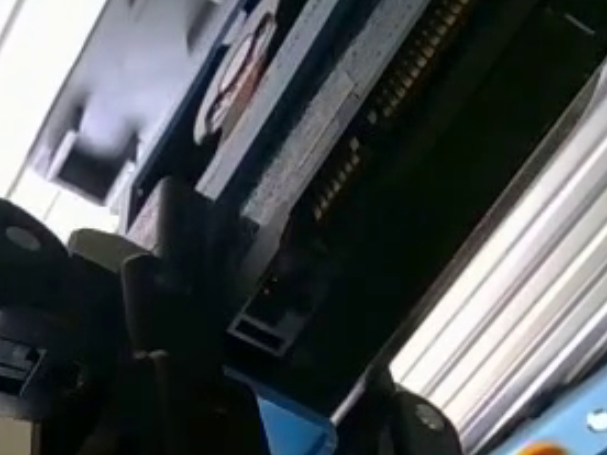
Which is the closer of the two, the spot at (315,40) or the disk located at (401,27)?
the disk located at (401,27)
